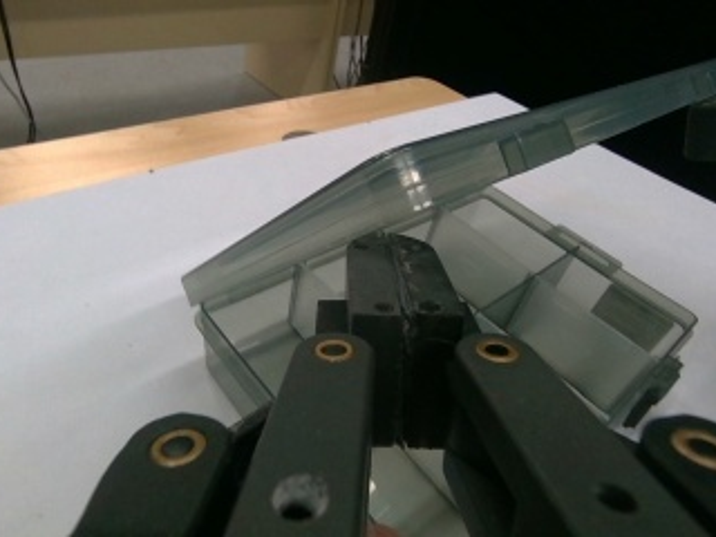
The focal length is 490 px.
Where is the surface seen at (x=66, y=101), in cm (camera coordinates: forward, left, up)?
(173.4, 107.9, 61.6)

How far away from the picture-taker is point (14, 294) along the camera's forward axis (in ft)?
0.731

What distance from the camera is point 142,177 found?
31.0 cm

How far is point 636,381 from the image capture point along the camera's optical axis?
0.206 m

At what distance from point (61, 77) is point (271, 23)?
0.964 meters

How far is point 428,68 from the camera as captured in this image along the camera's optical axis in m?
1.343

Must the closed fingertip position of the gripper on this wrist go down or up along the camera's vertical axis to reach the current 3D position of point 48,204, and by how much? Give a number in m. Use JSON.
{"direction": "up", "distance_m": 0.039}

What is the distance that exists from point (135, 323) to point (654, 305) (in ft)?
0.825

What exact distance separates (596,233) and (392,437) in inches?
13.11

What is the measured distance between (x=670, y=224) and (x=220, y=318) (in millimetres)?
360

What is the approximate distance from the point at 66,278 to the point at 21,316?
0.029 m

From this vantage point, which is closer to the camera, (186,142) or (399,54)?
(186,142)

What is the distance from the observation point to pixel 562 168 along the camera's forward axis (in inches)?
17.00

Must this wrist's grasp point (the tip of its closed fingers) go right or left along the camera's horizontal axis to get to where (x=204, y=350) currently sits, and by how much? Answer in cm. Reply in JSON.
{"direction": "left", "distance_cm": 7.5}

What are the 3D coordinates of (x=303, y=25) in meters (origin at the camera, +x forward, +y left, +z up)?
(1.608, 0.184, 0.810)

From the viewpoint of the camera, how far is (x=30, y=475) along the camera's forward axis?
166mm

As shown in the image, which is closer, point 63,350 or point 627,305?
point 63,350

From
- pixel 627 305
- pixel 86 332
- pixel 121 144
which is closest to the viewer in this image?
pixel 86 332

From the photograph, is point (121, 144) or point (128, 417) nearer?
point (128, 417)

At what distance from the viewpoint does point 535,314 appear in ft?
0.803

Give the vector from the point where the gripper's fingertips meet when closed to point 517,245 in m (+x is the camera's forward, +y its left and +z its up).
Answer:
(0.175, -0.088, 0.016)

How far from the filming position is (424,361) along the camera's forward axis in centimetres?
7.9

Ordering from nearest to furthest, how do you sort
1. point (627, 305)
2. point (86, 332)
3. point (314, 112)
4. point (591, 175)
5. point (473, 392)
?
point (473, 392) < point (86, 332) < point (627, 305) < point (591, 175) < point (314, 112)

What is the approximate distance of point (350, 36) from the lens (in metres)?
1.735

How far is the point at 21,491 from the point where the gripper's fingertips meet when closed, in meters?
0.152

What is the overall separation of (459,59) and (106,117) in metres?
1.256

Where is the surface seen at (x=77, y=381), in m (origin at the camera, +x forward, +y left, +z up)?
(0.197, 0.117, -0.047)
